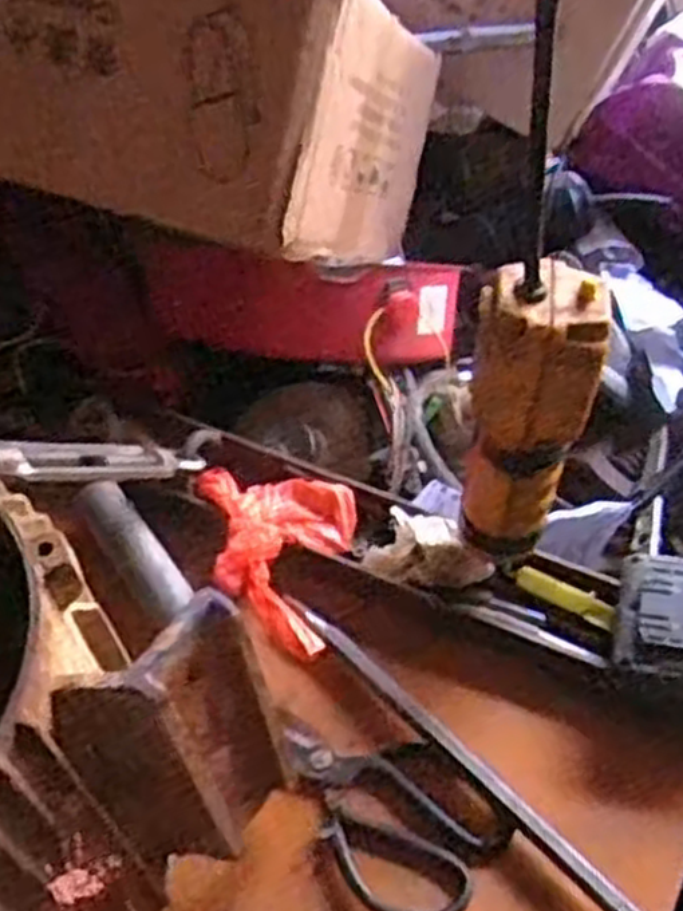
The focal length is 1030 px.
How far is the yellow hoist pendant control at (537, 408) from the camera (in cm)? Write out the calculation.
Opposite edges: (552, 260), (522, 553)
True size ≈ 16.2 cm
Size in the image = √((552 − 522)² + (553 − 260)²) = 295 px
Distance from the camera = focal length × true size / size in the image = 1030 × 16.2 / 295 = 56.6 cm
